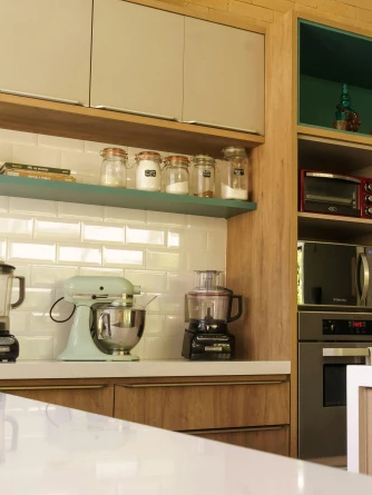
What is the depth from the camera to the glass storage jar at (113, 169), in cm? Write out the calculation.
Opposite edges: (113, 147), (113, 187)
Real size across the line of sight ≈ 17.1 cm
Size in the image = 187 − 147 = 40 px
Focal length ≈ 760 px
Distance = focal length × real size ÷ size in the image = 760 × 17.1 ÷ 40 = 324.9 cm
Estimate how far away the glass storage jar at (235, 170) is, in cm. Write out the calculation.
Opposite edges: (236, 146), (235, 199)
Real size across the line of sight ≈ 24.3 cm
Size in the image = √((236 − 235)² + (199 − 146)²) = 53 px
Distance = focal length × real size ÷ size in the image = 760 × 24.3 ÷ 53 = 348.5 cm
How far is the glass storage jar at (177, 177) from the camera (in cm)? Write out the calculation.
Opposite edges: (176, 155), (176, 194)
Real size across the line of sight ≈ 17.3 cm
Size in the image = 194 − 155 = 39 px
Distance = focal length × real size ÷ size in the image = 760 × 17.3 ÷ 39 = 337.1 cm
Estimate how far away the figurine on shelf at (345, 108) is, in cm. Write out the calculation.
Opposite edges: (347, 84), (340, 129)
Real size across the line of sight ≈ 22.6 cm
Size in the image = √((347 − 340)² + (129 − 84)²) = 46 px
Distance = focal length × real size ÷ size in the image = 760 × 22.6 ÷ 46 = 373.4 cm
